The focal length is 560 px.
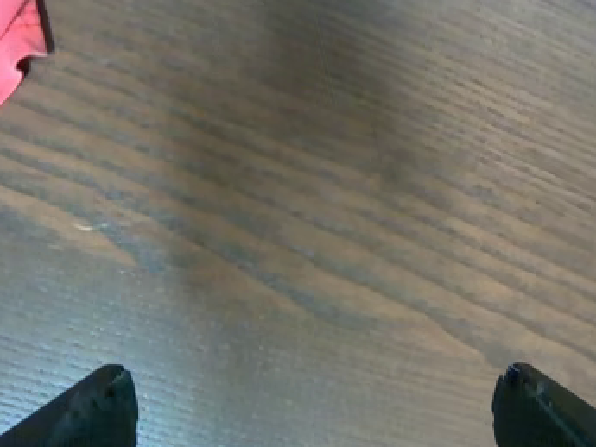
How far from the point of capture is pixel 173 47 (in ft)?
0.804

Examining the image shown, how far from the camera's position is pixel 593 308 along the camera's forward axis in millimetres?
272

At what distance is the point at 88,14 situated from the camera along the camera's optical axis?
9.42 inches

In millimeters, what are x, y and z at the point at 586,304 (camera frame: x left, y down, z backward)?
(-142, 40, -272)

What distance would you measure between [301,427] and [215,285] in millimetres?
69

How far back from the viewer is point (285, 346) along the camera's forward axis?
0.786 ft

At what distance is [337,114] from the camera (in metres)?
0.257

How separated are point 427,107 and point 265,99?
0.079 m

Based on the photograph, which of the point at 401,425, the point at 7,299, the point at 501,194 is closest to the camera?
the point at 7,299

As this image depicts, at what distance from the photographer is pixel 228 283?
23.8 cm

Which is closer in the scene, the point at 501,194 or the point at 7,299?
the point at 7,299

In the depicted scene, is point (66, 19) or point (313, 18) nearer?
point (66, 19)

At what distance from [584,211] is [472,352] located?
0.095 metres

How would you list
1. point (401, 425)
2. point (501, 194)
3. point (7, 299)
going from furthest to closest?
point (501, 194), point (401, 425), point (7, 299)

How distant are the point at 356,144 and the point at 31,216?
14.0cm

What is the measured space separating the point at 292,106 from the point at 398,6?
0.253 feet

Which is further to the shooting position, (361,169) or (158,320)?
(361,169)

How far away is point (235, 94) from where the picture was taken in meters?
0.248

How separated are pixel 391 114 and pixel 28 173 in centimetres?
15.9

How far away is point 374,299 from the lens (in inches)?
9.83

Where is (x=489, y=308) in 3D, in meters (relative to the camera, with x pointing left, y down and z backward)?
(-0.090, 0.039, -0.261)

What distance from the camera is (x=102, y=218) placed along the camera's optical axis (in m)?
0.230

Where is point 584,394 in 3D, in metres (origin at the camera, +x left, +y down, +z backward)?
(-0.137, 0.082, -0.266)
